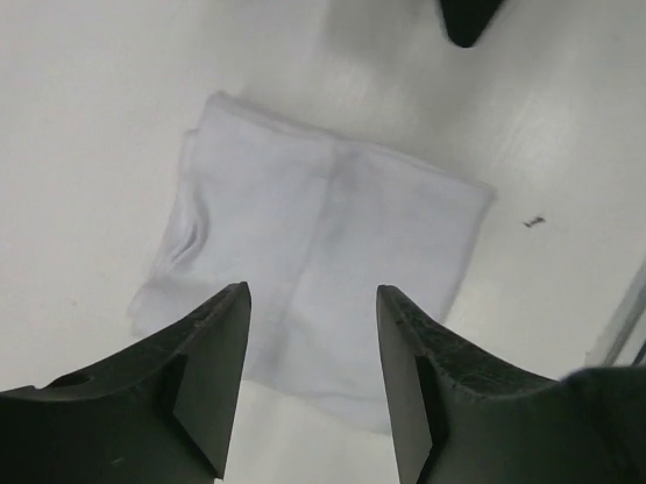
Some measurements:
how far away is the point at (445, 324) from the white skirt near (327, 247)
Tell me briefly. -> Somewhere around 3.5 in.
How far into the scene is the point at (522, 275), counting from the camera? Tell me briefly. -> Looks like 10.9 in.
In this picture, how far from the camera is the white skirt near (327, 247)? Tell me briefly. -> The depth is 11.2 in.
I'm wondering how far the point at (626, 265) is from the point at (522, 275). Tell me briefly. -> Approximately 2.5 in.
If I drew a straight line from the point at (229, 277) to the point at (418, 171), how long would it be? Tell me briefly. -> Best guess: 5.3 in.
